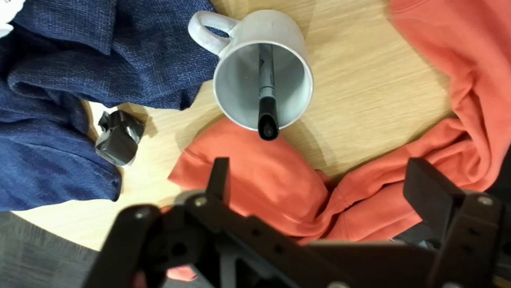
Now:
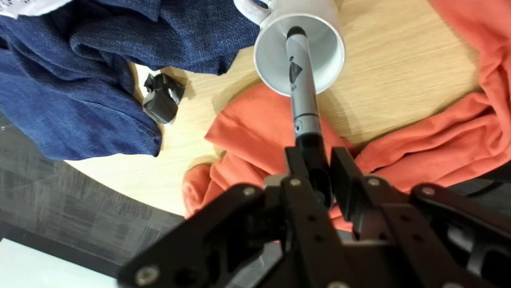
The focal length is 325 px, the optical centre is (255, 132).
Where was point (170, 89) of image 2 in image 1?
[128, 127]
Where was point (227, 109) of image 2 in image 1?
[192, 146]
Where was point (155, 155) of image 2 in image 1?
[115, 199]
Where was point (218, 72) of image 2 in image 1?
[181, 107]
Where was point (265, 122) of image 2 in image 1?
[234, 158]
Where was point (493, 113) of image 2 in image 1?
[468, 139]
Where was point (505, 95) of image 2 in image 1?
[479, 119]
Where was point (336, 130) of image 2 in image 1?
[310, 163]
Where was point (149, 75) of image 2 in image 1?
[104, 113]
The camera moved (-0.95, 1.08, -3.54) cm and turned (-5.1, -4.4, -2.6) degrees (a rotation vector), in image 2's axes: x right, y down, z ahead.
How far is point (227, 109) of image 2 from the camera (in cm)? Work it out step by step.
In image 1: (192, 146)
Lens distortion: small
With the camera's turn undone = (192, 146) rotated by (5.1, 4.4, 2.6) degrees = (218, 115)
Parallax in x = 218 - 227 = -9 px, too small to triangulate
Depth: about 49.0 cm
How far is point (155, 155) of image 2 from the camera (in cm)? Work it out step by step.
In image 1: (115, 199)
Lens distortion: small
With the camera's turn undone = (115, 199) rotated by (5.1, 4.4, 2.6) degrees = (143, 162)
Parallax in x = 143 - 155 = -12 px
Pixels from centre = 143 - 255 = -112 px
Depth = (focal length * move right - pixels from centre * move ahead) / parallax = (325 * (-0.95) - (-112) * (-3.54)) / (-12) = (-308.75 - 396.48) / (-12) = -705.23 / (-12) = 58.8 cm
